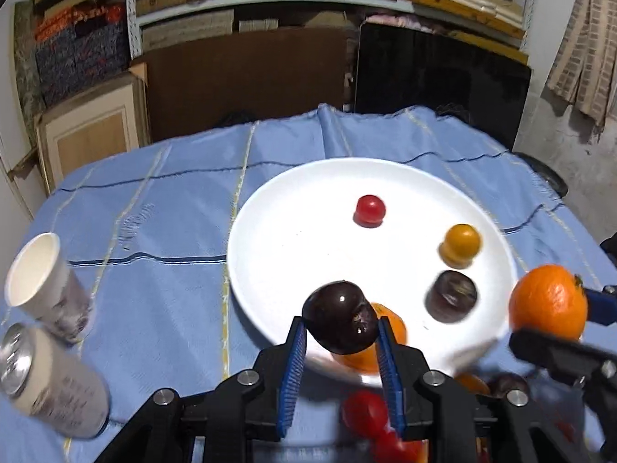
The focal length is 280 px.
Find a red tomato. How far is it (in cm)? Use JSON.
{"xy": [370, 211], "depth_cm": 27.2}
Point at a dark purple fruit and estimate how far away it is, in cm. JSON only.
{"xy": [339, 323], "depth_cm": 10.5}
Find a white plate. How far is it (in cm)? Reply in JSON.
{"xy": [271, 238], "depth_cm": 25.2}
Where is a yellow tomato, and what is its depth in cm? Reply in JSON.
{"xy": [461, 243], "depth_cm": 23.9}
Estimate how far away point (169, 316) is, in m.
0.20
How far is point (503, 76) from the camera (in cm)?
102.4
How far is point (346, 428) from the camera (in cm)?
16.3
